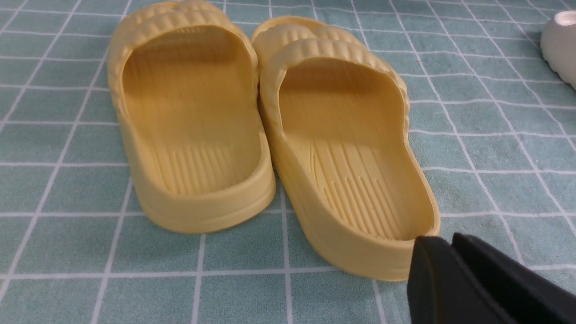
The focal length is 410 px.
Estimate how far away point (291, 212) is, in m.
0.249
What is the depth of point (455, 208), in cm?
26.5
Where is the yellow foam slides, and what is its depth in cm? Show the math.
Position in the image: (269, 135)
Edge pixels: (275, 166), (408, 130)
Apparent size = sqrt((408 - 275)^2 + (166 - 130)^2) = 138 px
Real size: about 9.6 cm
Distance = focal length * real size / apparent size = 410 * 9.6 / 138 = 28.5 cm
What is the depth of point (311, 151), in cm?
27.2
